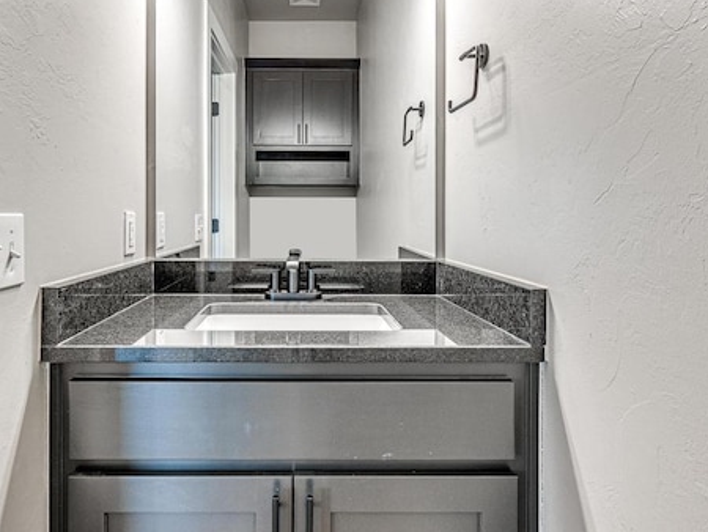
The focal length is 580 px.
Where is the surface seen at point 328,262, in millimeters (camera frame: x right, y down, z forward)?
(-74, -12, 1608)

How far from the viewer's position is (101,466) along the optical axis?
94cm

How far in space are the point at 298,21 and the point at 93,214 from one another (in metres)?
0.82

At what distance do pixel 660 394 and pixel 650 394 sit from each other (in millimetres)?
18

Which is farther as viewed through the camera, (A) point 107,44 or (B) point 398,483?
(A) point 107,44

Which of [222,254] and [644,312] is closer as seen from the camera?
[644,312]

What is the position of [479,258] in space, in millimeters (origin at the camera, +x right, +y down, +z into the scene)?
(277, -17, 1325)

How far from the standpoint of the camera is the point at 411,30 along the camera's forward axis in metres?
1.63

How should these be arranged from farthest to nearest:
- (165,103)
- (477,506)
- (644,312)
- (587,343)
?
(165,103), (477,506), (587,343), (644,312)

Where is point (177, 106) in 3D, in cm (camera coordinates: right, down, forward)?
(-50, -45, 159)

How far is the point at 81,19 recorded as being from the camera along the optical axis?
103 centimetres

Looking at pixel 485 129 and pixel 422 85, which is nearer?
pixel 485 129

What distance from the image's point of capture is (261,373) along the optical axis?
948 mm

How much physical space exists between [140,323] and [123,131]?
478mm

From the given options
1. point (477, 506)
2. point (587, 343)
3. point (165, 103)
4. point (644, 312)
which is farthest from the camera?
point (165, 103)

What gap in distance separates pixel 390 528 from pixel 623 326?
1.66 ft

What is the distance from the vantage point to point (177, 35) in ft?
5.15

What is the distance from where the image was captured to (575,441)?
876 millimetres

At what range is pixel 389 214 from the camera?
5.41 ft

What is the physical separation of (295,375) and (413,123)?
938 millimetres

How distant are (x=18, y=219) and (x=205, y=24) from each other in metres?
1.02

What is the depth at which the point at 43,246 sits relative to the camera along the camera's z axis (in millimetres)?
889

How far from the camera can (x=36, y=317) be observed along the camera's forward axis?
34.5 inches
